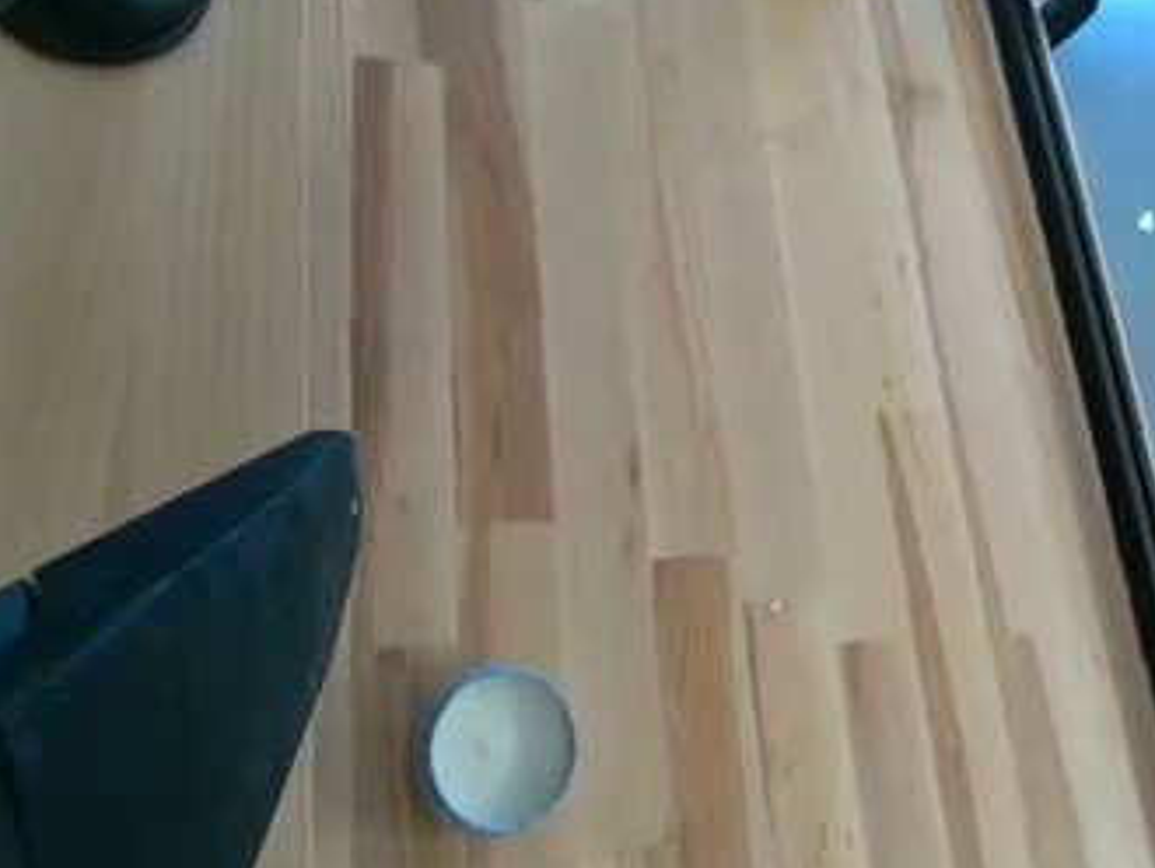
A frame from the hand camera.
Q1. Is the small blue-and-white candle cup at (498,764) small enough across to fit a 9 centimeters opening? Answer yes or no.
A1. yes

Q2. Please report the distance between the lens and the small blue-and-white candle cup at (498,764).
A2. 43.7 centimeters

